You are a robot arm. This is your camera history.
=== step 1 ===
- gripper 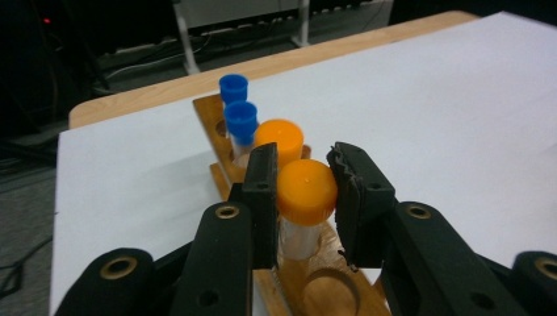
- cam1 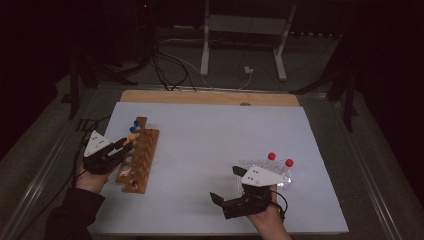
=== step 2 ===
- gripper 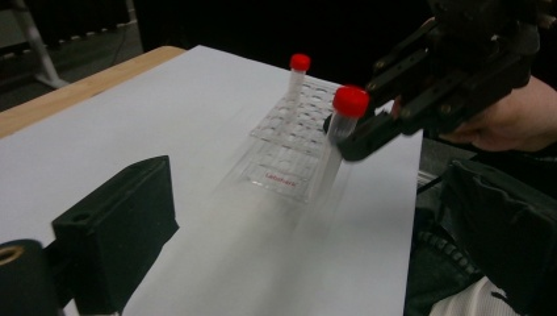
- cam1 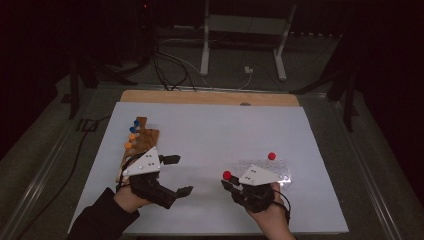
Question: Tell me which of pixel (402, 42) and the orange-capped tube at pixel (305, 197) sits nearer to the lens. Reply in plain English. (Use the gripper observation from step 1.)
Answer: The orange-capped tube at pixel (305, 197) is closer.

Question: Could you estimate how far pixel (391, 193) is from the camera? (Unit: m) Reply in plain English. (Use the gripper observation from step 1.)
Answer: 0.073 m or so.

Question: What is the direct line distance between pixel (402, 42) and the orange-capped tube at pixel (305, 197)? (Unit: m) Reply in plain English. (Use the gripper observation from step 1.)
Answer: Estimated: 0.496 m.

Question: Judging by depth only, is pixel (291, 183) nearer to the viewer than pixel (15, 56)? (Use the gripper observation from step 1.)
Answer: yes

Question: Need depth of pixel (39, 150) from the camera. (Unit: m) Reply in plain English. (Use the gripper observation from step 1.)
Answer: I'd estimate 1.125 m.

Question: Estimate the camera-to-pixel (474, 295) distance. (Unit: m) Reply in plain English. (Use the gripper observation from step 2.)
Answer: I'd estimate 0.272 m.

